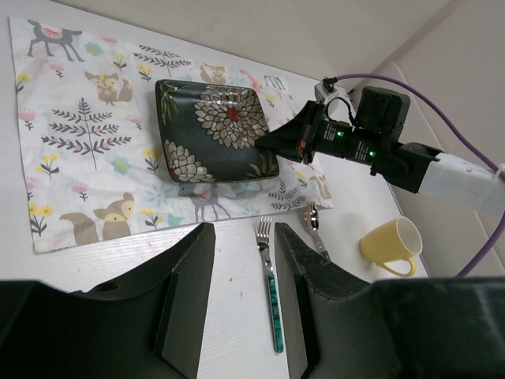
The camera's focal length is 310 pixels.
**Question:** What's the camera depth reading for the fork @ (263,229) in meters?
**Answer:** Somewhere near 0.538m.

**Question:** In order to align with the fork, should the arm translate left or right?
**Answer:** My answer: right.

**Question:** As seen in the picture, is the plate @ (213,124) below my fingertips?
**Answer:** No.

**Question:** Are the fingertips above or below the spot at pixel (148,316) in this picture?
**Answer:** In the picture, the fingertips are above the spot at pixel (148,316).

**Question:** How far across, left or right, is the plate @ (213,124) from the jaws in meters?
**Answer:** From here, 0.065m left.

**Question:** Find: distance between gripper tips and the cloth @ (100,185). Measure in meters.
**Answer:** I estimate 0.331m.

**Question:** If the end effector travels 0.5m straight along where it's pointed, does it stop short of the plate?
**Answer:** no

